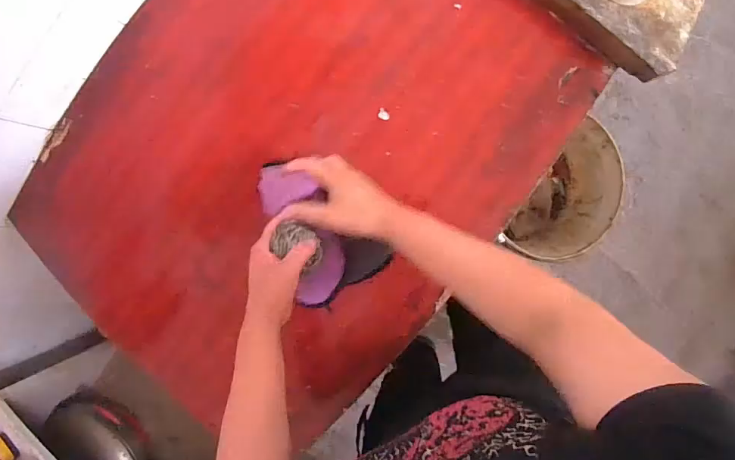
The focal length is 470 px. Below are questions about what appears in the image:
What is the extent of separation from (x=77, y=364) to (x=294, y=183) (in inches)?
44.06

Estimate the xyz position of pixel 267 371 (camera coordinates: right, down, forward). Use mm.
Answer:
(-98, 142, 442)

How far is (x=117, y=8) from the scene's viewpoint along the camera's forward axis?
52.6cm

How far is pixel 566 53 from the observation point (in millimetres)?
545

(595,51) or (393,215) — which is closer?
(393,215)

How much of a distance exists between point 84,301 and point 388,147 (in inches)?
20.12

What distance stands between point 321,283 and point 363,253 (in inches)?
5.90

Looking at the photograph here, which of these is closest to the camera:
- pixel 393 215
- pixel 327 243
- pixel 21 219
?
pixel 393 215

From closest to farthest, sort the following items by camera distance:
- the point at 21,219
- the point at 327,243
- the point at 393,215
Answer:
the point at 393,215 → the point at 327,243 → the point at 21,219

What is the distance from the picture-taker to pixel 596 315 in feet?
1.134

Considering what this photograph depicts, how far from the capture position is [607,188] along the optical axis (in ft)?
3.422

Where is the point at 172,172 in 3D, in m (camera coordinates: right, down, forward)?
(-0.262, -0.073, 0.585)

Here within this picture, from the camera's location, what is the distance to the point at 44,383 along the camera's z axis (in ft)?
3.257

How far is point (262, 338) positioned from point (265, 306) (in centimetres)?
3.2

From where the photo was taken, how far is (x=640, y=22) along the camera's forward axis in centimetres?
48.4

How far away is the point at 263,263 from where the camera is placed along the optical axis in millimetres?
472

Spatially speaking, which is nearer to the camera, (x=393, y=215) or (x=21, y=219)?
(x=393, y=215)

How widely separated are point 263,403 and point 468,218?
338 millimetres

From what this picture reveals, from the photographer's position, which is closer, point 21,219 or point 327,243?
point 327,243

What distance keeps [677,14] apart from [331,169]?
51.3 cm

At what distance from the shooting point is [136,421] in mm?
1301

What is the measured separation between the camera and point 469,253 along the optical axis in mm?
437

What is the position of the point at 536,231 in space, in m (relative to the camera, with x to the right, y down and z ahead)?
(0.491, 0.010, 1.296)
